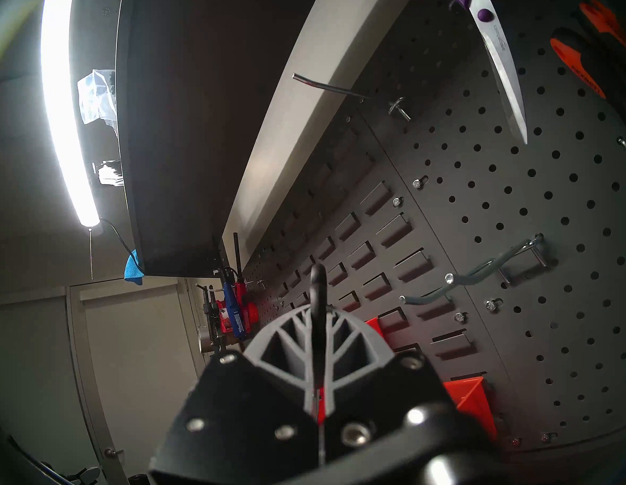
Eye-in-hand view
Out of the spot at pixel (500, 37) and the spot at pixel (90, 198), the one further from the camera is the spot at pixel (90, 198).
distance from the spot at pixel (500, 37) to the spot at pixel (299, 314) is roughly 20 cm
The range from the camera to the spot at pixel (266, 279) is 70 cm.
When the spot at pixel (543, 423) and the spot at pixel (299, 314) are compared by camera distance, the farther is the spot at pixel (543, 423).
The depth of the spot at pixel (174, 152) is 55 cm.
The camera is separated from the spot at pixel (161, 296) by 239 cm.
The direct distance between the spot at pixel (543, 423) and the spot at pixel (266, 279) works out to 62 cm.
